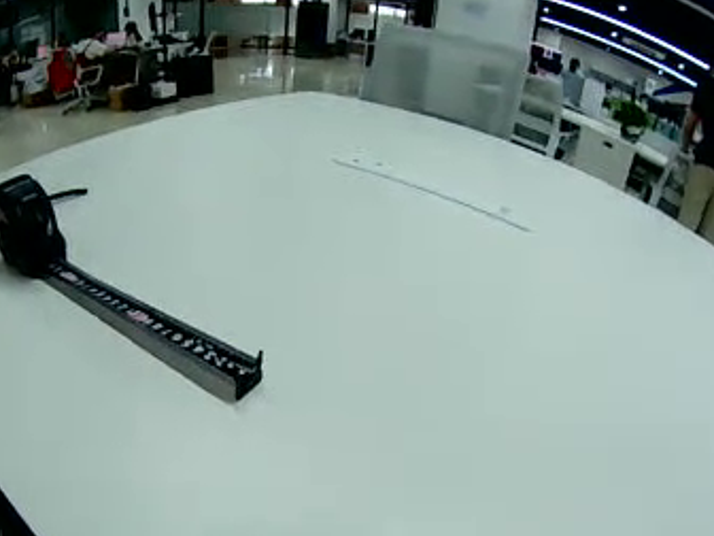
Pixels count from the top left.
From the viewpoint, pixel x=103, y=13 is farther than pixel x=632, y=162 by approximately 2.11 metres.
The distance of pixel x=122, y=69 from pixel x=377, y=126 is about 4.56 metres.
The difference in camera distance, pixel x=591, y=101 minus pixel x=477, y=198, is 3.25 metres.
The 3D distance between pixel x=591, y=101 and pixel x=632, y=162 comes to 1.59 metres.
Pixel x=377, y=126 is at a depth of 0.96 metres.
